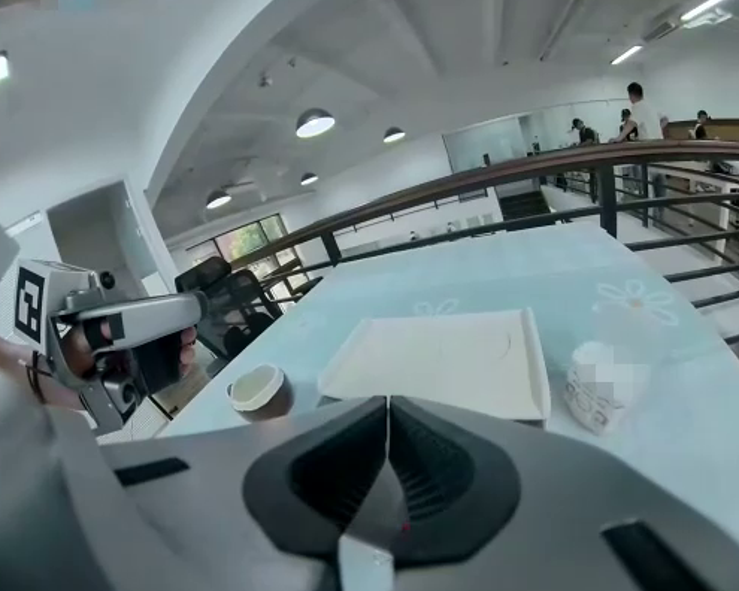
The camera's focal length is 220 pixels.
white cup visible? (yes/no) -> Yes
